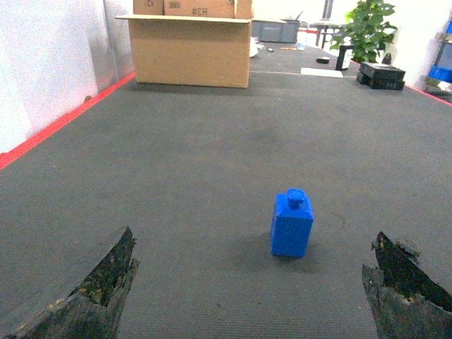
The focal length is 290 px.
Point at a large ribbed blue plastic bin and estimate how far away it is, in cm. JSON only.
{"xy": [292, 222], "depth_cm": 35.4}
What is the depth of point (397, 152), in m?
0.69
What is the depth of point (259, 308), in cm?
32.2
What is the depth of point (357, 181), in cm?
56.4
